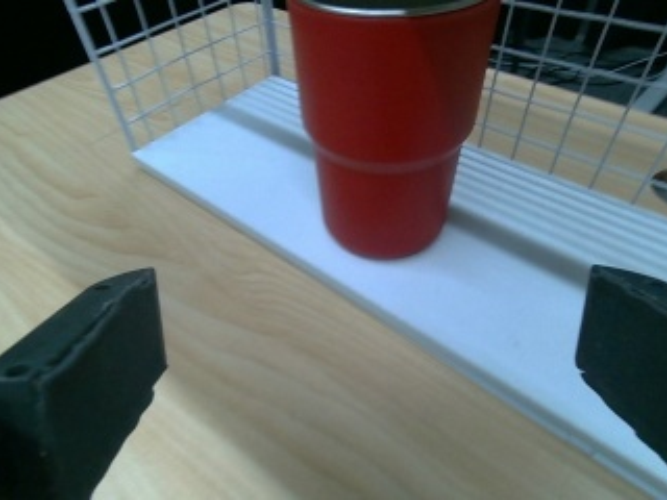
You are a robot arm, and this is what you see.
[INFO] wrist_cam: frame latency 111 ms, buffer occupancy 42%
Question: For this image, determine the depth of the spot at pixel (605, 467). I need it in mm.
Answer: around 192 millimetres

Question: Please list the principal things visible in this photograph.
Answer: Red cup, white wire-sided rack, wood-grain surface, black gripper fingers

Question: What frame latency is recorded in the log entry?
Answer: The recorded frame latency is 111 ms.

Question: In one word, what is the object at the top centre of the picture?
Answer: Cup

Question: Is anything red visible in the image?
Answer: Yes, something red is visible in the image.

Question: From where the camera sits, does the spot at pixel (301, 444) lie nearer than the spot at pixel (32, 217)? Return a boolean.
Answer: true

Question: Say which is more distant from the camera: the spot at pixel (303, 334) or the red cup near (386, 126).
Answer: the spot at pixel (303, 334)

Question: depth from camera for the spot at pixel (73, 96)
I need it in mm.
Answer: around 435 millimetres

